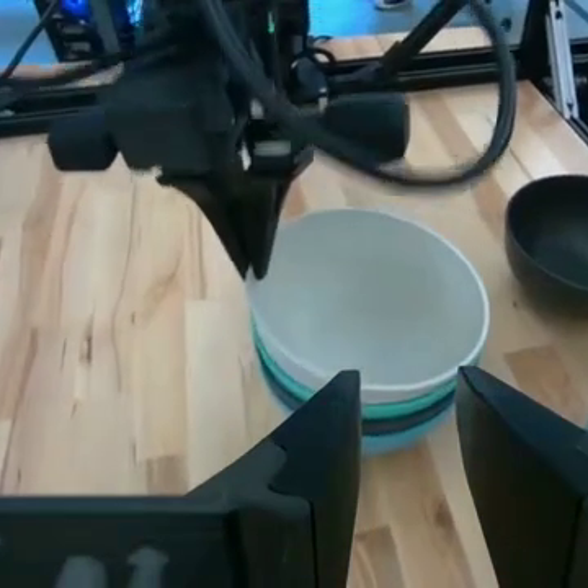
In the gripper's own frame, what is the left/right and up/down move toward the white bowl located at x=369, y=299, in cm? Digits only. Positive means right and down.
[-0.3, 7.0]

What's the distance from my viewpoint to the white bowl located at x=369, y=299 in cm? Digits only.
36.7

